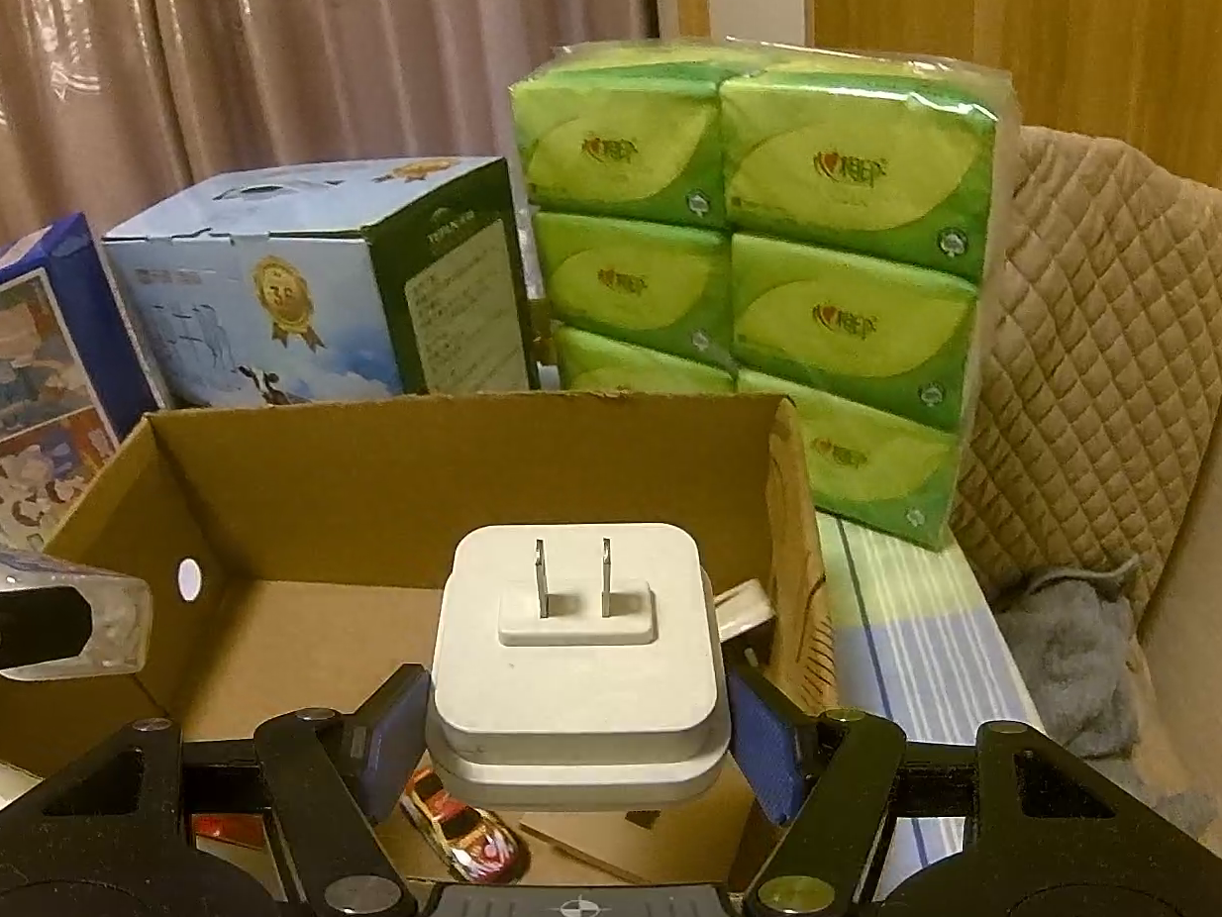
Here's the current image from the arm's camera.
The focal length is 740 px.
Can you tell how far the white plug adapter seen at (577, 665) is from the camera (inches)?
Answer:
4.9
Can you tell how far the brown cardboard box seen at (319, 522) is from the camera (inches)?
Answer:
15.1
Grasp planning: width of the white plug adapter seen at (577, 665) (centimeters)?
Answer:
5.0
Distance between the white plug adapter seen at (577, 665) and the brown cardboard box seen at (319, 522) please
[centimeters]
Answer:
29.3
